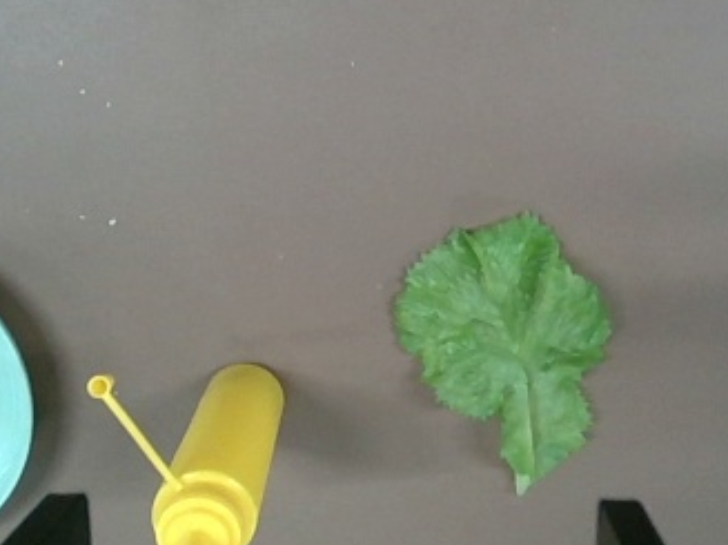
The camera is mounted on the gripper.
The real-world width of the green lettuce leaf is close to 11.2 cm.
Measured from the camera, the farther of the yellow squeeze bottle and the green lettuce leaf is the green lettuce leaf.
